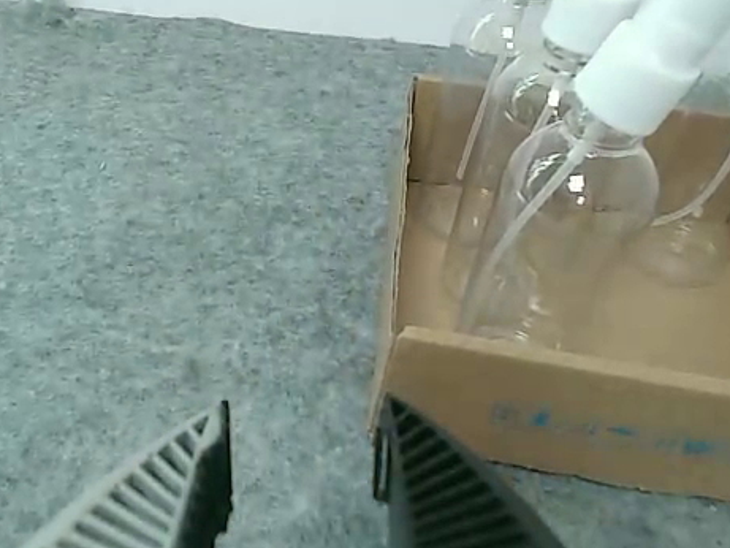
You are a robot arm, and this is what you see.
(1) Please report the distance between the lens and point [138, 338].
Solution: 29.1 centimeters
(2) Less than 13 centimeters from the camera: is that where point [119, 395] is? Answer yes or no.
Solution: no
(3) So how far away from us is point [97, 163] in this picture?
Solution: 36.9 centimeters
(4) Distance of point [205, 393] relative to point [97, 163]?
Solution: 16.2 centimeters
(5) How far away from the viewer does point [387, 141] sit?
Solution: 41.3 centimeters
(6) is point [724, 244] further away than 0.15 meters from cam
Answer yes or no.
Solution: yes
